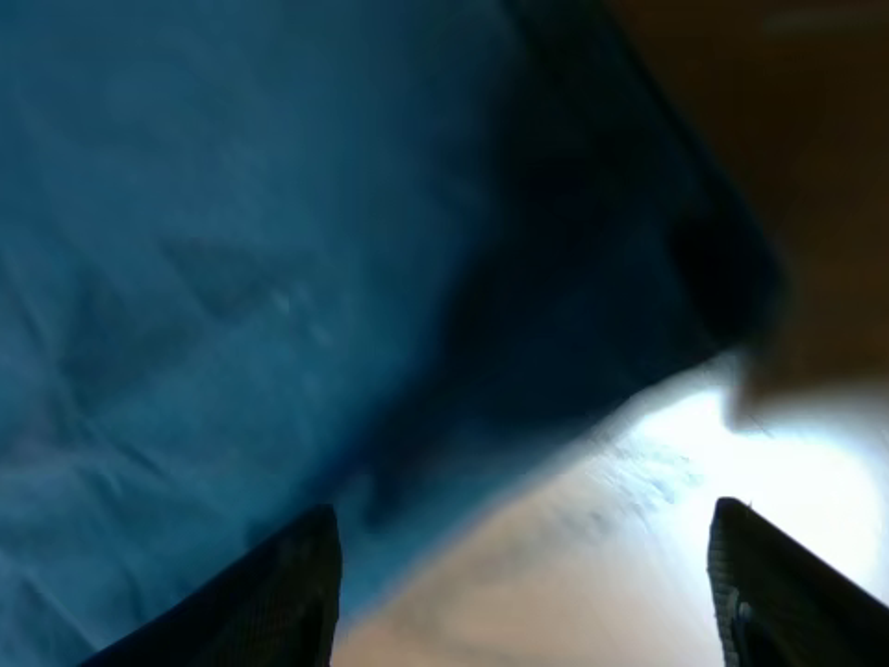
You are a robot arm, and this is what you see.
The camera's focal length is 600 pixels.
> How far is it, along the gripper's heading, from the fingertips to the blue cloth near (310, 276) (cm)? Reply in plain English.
The approach depth from the fingertips to the blue cloth is about 5.0 centimetres.
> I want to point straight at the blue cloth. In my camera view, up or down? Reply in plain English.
For the fingers to point right at the blue cloth, the wrist-cam view says move up.
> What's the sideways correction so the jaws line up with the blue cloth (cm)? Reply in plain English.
The left/right displacement of the blue cloth relative to the tool tip is 4.5 centimetres left.
